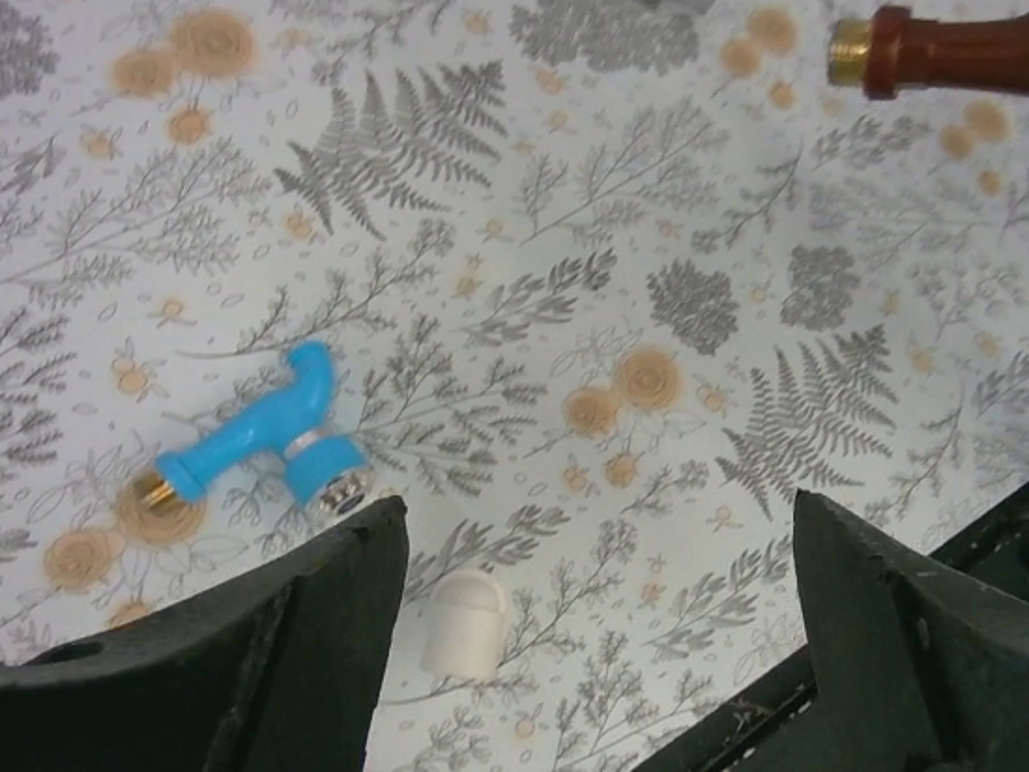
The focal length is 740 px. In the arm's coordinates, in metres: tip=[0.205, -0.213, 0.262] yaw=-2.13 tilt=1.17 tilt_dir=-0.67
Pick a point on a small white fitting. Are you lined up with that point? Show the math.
Small white fitting: at (464, 623)
Going straight down, the gripper lands at: (490, 588)
Error right in the image ≈ -0.013 m
Error up in the image ≈ -0.017 m
Image right, in the arm's axes = (cos(yaw), sin(yaw)) = (cos(-2.13), sin(-2.13)) = (-0.531, -0.848)
Image up, in the arm's axes = (-sin(yaw), cos(yaw)) = (0.848, -0.531)
Move = error right * image right + error up * image up = -0.013 * (-0.531, -0.848) + (-0.017) * (0.848, -0.531) = (-0.008, 0.020) m
Target = tip + move = (0.205, -0.213) + (-0.008, 0.020) = (0.197, -0.193) m
Length of the move = sqrt((-0.008)^2 + 0.020^2) = 0.022 m
Lined up (within 0.02 m)? 0.022 >= 0.02, so no
